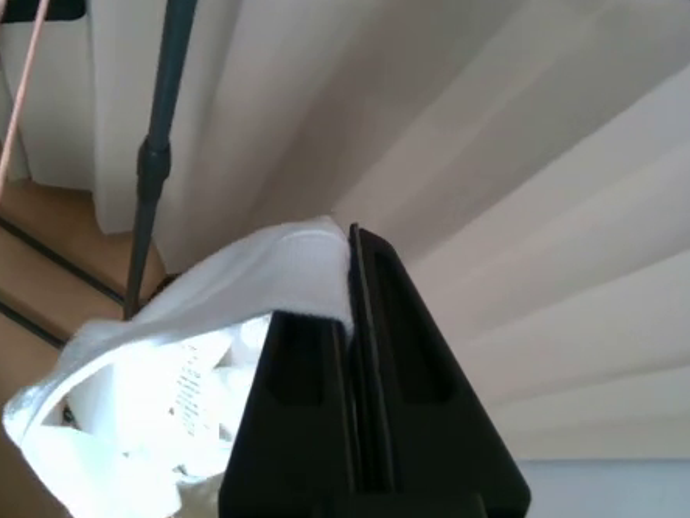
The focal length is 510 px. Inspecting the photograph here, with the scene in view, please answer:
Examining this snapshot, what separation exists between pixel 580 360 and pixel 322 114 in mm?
593

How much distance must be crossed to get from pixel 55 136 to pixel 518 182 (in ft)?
3.059

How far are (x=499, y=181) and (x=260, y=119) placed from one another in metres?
0.362

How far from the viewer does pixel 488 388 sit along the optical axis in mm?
1086

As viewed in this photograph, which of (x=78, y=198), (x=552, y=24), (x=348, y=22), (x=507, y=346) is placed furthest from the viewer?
(x=78, y=198)

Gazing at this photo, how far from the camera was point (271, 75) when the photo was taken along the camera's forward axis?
68.3 centimetres

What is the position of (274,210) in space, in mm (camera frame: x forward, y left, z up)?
(978, 139, 94)

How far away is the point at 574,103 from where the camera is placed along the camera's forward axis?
54.2 centimetres

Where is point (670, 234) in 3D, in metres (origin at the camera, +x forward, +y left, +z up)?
(0.614, -0.375, 0.029)

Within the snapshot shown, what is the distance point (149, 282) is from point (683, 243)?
3.581ft

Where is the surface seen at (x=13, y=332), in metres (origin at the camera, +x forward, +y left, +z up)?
(1.091, 0.762, -0.168)

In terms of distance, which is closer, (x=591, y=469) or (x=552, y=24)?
(x=552, y=24)

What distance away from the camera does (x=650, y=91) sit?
495 millimetres

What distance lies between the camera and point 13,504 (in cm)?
98.0

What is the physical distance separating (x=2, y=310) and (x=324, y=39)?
967 millimetres

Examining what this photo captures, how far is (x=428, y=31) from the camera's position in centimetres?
56.5

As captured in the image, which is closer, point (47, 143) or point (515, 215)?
point (515, 215)

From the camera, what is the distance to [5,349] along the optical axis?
1072 mm

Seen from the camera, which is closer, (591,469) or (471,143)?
(471,143)

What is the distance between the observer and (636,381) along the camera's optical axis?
34.05 inches

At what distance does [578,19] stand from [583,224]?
10.27 inches

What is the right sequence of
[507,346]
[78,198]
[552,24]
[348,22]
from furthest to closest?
1. [78,198]
2. [507,346]
3. [348,22]
4. [552,24]

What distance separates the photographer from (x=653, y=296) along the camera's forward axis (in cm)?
70.3
